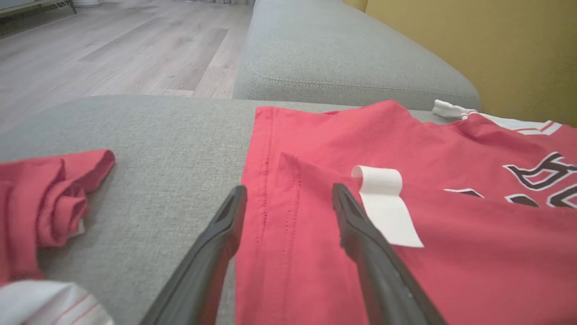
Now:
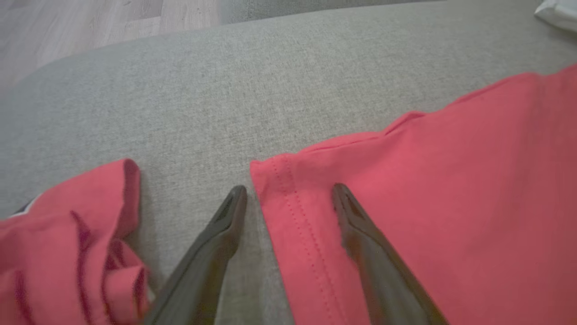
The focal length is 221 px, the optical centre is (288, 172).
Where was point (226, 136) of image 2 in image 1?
[181, 153]
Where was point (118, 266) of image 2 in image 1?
[71, 195]
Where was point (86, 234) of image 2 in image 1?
[63, 174]
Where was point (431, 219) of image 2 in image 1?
[286, 218]
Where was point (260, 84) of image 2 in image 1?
[219, 131]
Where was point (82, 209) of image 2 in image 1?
[68, 165]
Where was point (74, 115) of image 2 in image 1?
[91, 126]
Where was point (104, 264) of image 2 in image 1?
[63, 190]
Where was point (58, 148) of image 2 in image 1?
[70, 141]
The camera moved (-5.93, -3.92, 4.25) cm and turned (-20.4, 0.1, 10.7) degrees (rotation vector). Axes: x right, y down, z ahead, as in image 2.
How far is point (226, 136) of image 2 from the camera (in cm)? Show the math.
Match in image 1: (181, 153)
Lens distortion: small
Corrected for the turn = (181, 153) rotated by (20.4, -0.1, -10.7) degrees = (162, 91)
Parallax in x = 162 − 226 = -64 px
Pixels from centre = 162 − 288 = -126 px
Depth = (focal length × move right − pixels from centre × move ahead) ÷ parallax = (221 × (-5.93) − (-126) × 4.25) ÷ (-64) = (-1310.53 − (-535.5)) ÷ (-64) = -775.03 ÷ (-64) = 12.1 cm
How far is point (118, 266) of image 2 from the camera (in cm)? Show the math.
Match in image 1: (71, 195)
Lens distortion: too large to triangulate
Depth ≈ 7.5 cm
